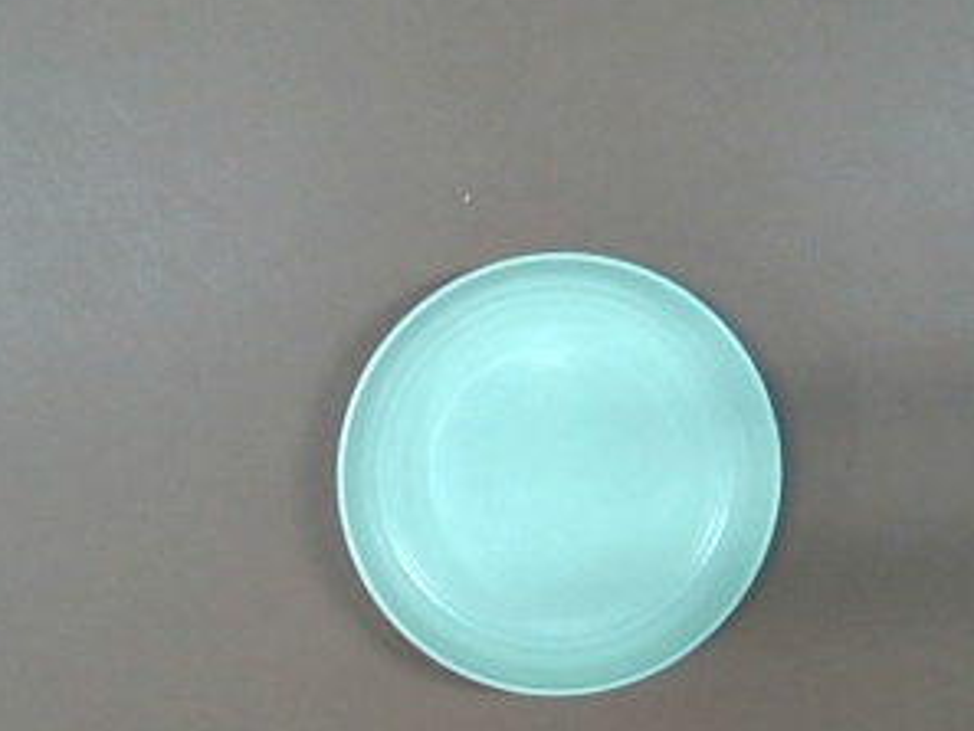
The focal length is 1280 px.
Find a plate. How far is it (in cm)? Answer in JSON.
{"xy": [565, 473], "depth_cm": 53.5}
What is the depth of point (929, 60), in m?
0.51
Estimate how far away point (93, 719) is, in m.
0.55
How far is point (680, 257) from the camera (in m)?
0.52
